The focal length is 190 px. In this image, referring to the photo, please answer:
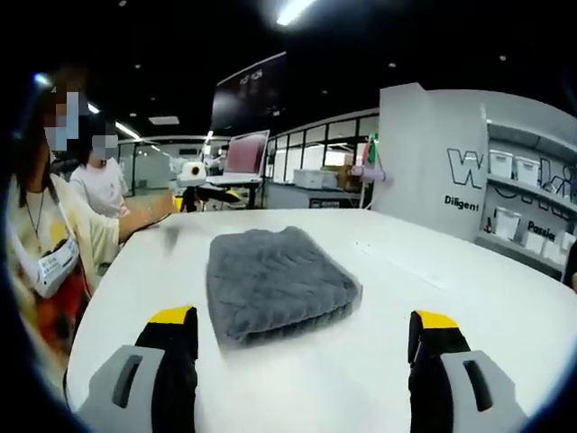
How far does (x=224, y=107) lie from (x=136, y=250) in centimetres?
95.2

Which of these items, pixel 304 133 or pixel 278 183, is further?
pixel 304 133

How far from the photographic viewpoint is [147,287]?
0.209 m

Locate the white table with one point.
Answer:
(504, 316)

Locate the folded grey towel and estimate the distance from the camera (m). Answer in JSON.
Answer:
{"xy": [275, 281], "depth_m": 0.220}

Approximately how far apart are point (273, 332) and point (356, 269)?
223mm

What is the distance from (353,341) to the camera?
178 millimetres

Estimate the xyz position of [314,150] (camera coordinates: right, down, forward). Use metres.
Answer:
(0.401, -2.129, 5.062)

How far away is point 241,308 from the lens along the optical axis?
6.60 inches

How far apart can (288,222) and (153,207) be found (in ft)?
1.501

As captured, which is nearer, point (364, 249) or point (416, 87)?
point (364, 249)

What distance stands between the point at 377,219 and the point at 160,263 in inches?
35.23

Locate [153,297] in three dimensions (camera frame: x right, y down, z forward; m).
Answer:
(-0.203, 0.099, 0.194)

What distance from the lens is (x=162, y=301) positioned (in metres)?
0.192

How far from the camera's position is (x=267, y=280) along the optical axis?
0.218 m

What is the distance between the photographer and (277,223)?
0.640 metres

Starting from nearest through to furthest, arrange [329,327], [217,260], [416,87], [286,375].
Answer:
1. [286,375]
2. [329,327]
3. [217,260]
4. [416,87]

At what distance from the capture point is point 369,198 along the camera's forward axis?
279.1 cm

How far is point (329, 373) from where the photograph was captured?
13.7 centimetres
